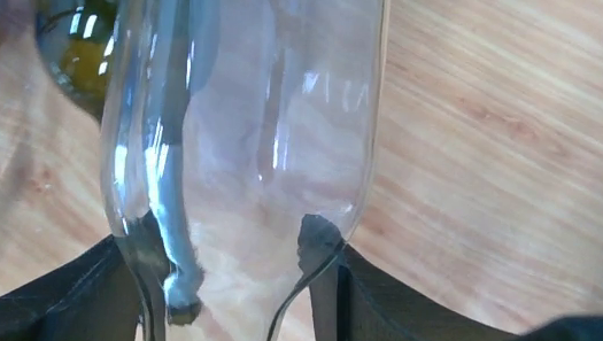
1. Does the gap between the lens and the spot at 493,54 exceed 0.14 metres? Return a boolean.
True
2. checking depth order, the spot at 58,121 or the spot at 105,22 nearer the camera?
The spot at 105,22.
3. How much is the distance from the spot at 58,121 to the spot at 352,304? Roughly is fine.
0.26 metres.
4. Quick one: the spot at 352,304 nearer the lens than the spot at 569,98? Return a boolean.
True
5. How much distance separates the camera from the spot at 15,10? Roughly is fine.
0.29 metres.
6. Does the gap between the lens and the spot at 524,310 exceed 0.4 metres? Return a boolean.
False
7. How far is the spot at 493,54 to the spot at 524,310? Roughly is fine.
0.12 metres.
